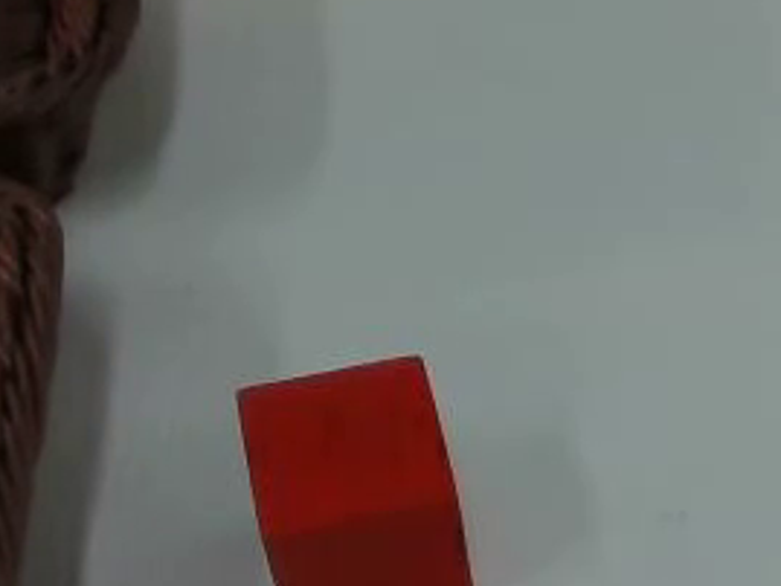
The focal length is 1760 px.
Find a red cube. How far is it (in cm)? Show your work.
Pixel: (346, 448)
Edges: (257, 516), (450, 477)
Apparent size = √((450 - 257)² + (516 - 477)²) = 197 px
Physical size ≈ 4.8 cm
Depth = focal length × physical size / apparent size = 1760 × 4.8 / 197 = 42.9 cm
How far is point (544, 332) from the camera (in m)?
0.53
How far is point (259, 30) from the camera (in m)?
0.63
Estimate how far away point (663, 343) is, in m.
0.53
